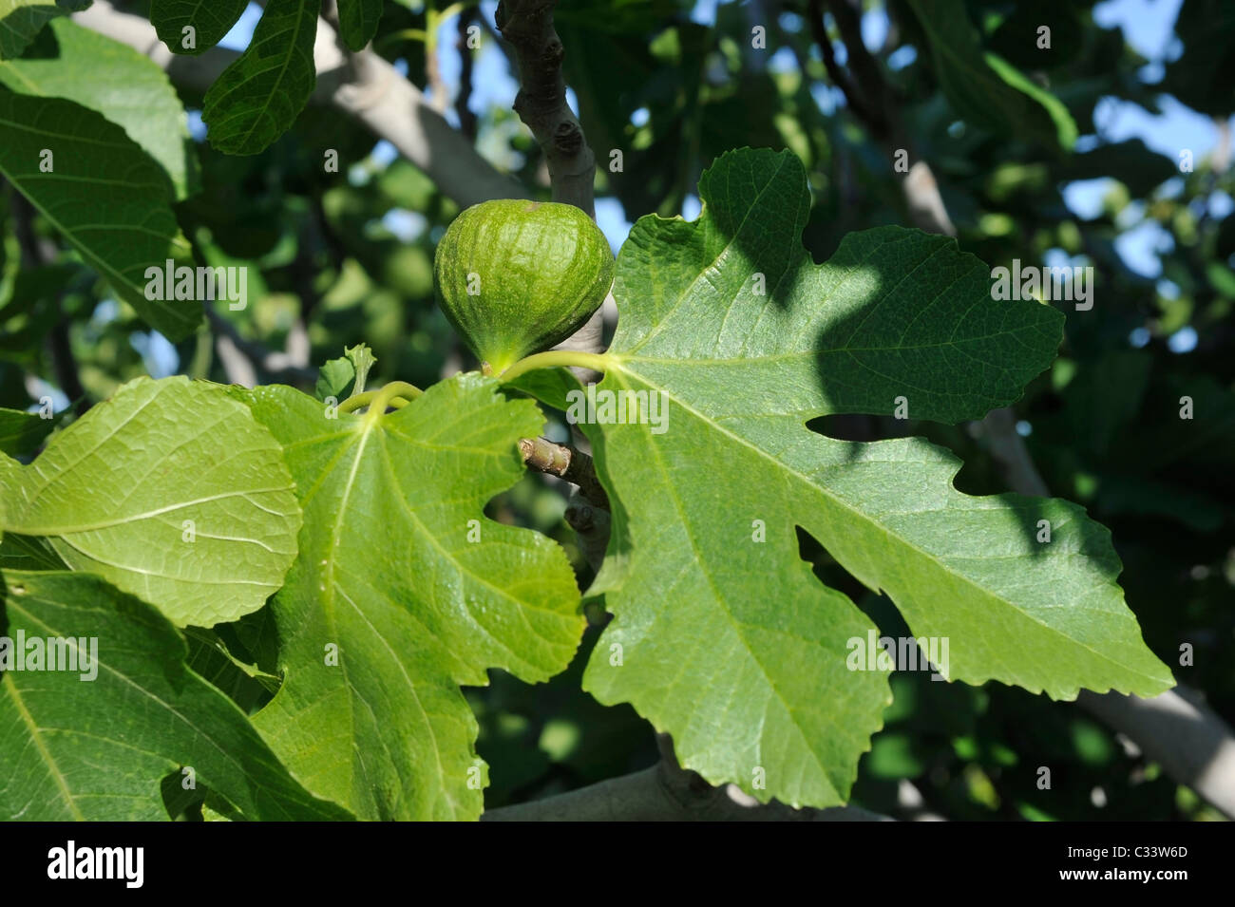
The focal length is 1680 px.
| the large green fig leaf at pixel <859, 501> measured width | 6 inches |
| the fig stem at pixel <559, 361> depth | 16 inches |
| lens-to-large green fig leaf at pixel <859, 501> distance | 16 inches |
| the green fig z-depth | 16 inches |
